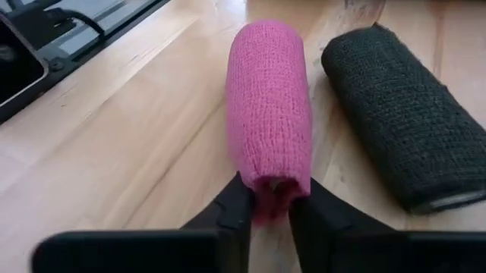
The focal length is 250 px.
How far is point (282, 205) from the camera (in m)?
0.089
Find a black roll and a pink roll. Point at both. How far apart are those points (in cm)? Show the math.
Black roll: at (392, 114), depth ≈ 10.3 cm
Pink roll: at (269, 98), depth ≈ 9.6 cm
Offset across the image ≈ 5.2 cm
Depth offset = 10.3 - 9.6 = 0.7 cm
Straight-line distance = sqrt(offset across the image^2 + depth offset^2) = sqrt(5.2^2 + 0.7^2) = 5.2 cm
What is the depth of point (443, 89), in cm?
11.2
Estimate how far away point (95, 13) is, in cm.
21.2
